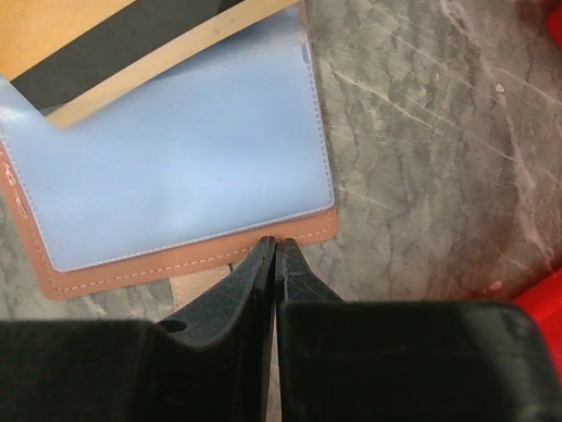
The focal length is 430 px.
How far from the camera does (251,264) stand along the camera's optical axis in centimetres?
11.4

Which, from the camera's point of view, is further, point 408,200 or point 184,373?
point 408,200

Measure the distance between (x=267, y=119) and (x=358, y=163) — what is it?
36 millimetres

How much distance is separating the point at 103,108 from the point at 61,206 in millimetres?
35

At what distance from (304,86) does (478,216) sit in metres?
0.085

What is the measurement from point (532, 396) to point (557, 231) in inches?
6.60

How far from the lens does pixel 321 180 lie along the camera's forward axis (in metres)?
0.148

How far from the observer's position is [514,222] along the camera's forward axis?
0.165 metres

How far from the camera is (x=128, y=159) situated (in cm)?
13.6

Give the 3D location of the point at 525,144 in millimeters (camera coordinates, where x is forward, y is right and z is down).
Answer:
(155, 92, -25)

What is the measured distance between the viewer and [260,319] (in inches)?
3.42

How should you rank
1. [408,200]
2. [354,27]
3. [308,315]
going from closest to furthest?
[308,315]
[354,27]
[408,200]

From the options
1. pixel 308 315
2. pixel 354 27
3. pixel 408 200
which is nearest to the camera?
pixel 308 315

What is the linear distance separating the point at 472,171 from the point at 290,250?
7.8 centimetres

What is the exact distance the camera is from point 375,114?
0.477 feet

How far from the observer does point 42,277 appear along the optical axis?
14.9 centimetres

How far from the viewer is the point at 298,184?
14.7 cm

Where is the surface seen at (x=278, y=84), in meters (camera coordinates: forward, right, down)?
(0.135, -0.001, -0.040)

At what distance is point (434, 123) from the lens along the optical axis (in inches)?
5.86

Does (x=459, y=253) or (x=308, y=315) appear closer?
(x=308, y=315)

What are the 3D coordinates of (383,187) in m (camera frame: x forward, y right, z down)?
(0.154, 0.037, -0.009)

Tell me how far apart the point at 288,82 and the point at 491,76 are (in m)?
0.073

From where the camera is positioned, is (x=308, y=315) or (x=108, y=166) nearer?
(x=308, y=315)
